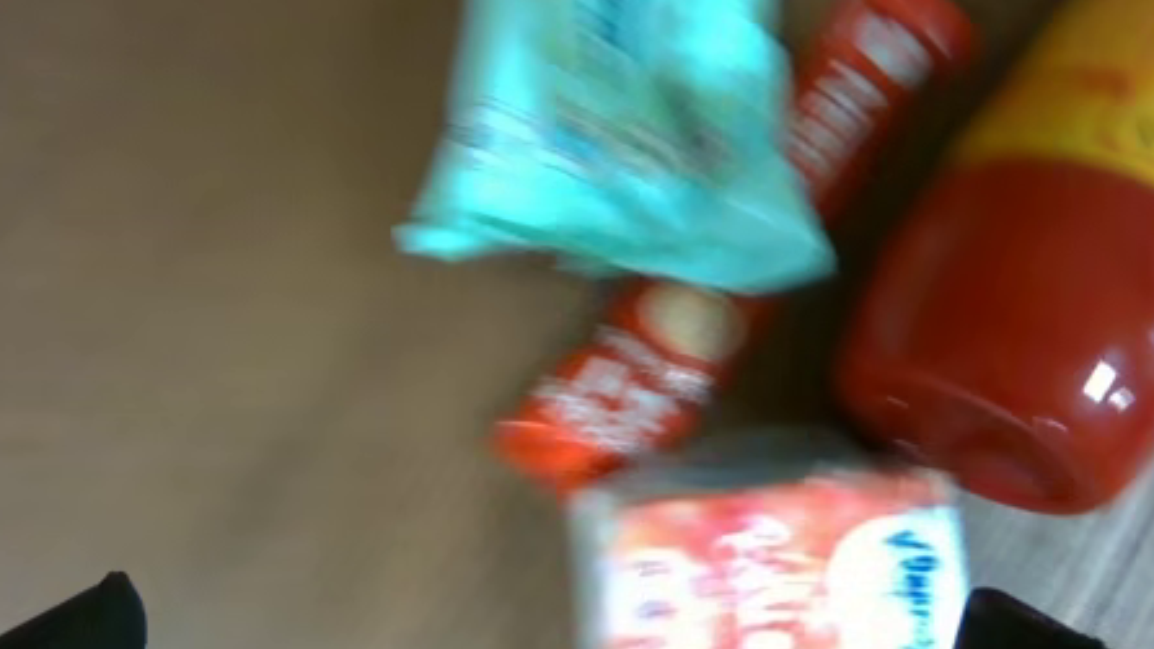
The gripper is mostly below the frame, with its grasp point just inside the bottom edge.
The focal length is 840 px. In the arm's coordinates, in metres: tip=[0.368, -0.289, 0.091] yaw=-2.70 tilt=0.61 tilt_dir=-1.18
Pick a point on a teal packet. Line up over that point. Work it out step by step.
Teal packet: at (611, 159)
Going straight down, the gripper lands at: (533, 551)
Gap right in the image ~ 0.013 m
Gap up in the image ~ 0.075 m
Image right, in the arm's axes = (cos(yaw), sin(yaw)) = (cos(-2.70), sin(-2.70)) = (-0.904, -0.427)
Image up, in the arm's axes = (-sin(yaw), cos(yaw)) = (0.427, -0.904)
Move = gap right * image right + gap up * image up = 0.013 * (-0.904, -0.427) + 0.075 * (0.427, -0.904) = (0.020, -0.073) m
Target = tip + move = (0.368, -0.289) + (0.020, -0.073) = (0.388, -0.362) m
Distance to move = sqrt(0.020**2 + (-0.073)**2) = 0.076 m
Already lined up (within 0.02 m)? 0.076 >= 0.02, so no
